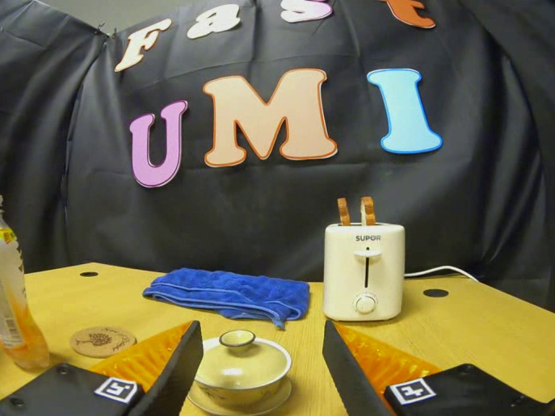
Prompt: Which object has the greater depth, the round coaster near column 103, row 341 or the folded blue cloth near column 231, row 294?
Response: the folded blue cloth

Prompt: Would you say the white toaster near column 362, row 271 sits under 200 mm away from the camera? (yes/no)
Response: no

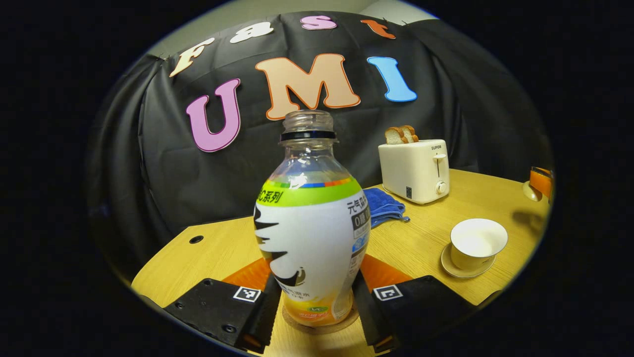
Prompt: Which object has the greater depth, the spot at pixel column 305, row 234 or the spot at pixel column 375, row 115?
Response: the spot at pixel column 375, row 115

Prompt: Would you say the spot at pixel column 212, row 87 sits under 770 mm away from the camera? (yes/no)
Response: yes

